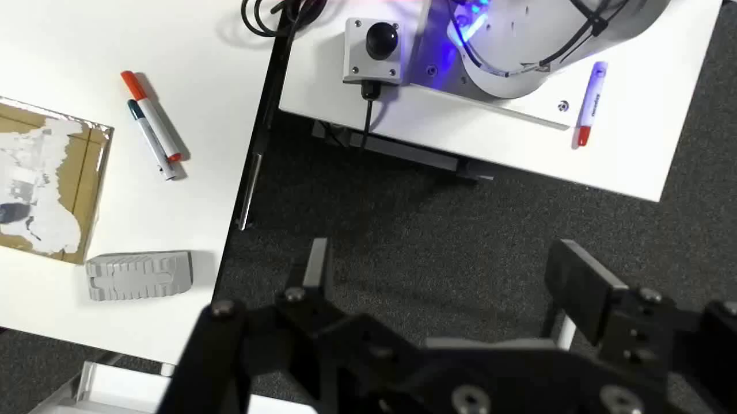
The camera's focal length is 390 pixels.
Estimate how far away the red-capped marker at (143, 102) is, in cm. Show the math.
Physical span ≈ 13.9 cm
Edge pixels: (126, 70), (176, 160)
Span in pixels = √((176 - 126)² + (160 - 70)²) = 103 px
Depth = focal length · physical span / span in pixels = 390 · 13.9 / 103 = 52.6 cm
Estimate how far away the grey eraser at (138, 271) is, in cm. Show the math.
Physical span ≈ 6.3 cm
Edge pixels: (137, 253), (140, 297)
Span in pixels = √((140 - 137)² + (297 - 253)²) = 44 px
Depth = focal length · physical span / span in pixels = 390 · 6.3 / 44 = 55.8 cm
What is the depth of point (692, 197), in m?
1.43
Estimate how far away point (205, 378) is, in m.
0.08
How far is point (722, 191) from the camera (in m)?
1.43
